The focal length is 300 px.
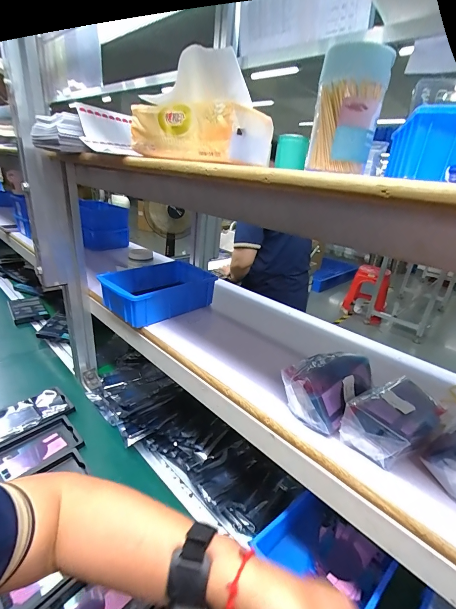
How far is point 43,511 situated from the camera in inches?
11.09

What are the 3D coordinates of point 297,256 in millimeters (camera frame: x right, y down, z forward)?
(271, -187, 1168)

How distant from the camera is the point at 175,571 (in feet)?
0.851

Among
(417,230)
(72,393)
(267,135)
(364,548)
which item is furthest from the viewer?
(72,393)

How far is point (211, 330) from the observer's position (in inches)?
22.34

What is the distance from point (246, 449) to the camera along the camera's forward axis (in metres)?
0.537

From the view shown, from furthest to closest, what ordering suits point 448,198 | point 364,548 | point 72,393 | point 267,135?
point 72,393 > point 364,548 > point 267,135 > point 448,198

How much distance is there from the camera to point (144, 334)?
517mm

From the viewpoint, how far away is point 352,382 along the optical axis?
357 millimetres

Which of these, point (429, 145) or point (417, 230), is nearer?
point (417, 230)

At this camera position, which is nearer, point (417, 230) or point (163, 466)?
point (417, 230)

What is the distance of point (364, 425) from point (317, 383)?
60 mm

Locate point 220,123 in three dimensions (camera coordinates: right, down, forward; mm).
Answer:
(-7, -167, 278)

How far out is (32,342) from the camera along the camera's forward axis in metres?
0.899

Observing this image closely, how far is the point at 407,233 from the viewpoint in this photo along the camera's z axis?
0.194 metres

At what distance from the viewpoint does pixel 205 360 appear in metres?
0.481

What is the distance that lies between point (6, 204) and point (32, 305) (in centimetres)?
63.0

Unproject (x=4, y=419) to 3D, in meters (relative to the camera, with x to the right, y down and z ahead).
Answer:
(-0.440, 0.225, 0.594)

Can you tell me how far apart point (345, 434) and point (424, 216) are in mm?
240

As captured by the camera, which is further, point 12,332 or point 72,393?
point 12,332

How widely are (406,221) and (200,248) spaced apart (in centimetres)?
69.6

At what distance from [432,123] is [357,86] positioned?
10.7 cm

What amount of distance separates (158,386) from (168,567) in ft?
1.430
